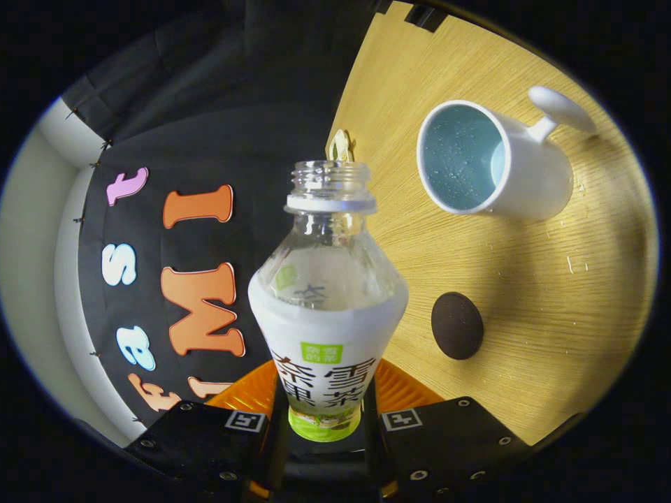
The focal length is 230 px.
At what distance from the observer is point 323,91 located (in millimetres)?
902

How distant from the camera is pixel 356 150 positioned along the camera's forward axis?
55.9 cm

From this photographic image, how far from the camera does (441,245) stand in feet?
1.031

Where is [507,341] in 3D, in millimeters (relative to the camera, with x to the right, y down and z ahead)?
(204, 116, 190)

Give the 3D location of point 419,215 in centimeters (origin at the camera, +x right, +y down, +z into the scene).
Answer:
(13.9, -6.9, 35.7)

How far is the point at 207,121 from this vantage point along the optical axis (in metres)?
0.836

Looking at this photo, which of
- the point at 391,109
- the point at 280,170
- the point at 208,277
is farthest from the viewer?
the point at 280,170

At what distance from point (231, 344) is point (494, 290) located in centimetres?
74.3

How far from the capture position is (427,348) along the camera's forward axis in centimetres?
34.4

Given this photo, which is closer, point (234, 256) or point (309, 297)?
point (309, 297)

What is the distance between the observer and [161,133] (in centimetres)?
79.4

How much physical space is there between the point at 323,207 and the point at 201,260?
0.777 meters

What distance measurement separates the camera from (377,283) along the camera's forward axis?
75 mm

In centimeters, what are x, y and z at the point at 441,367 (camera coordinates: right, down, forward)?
(17.7, 21.4, 30.1)

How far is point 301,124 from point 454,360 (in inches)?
43.14

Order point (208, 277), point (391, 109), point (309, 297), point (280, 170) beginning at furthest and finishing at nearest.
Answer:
point (280, 170), point (208, 277), point (391, 109), point (309, 297)

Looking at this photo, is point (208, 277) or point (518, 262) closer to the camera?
point (518, 262)

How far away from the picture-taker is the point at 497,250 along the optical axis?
0.218 m

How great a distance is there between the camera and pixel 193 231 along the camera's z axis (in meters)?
0.718

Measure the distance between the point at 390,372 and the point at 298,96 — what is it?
1.297m

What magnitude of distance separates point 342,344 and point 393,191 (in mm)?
407

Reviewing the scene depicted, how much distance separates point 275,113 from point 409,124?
0.854m

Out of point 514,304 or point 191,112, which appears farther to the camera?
point 191,112
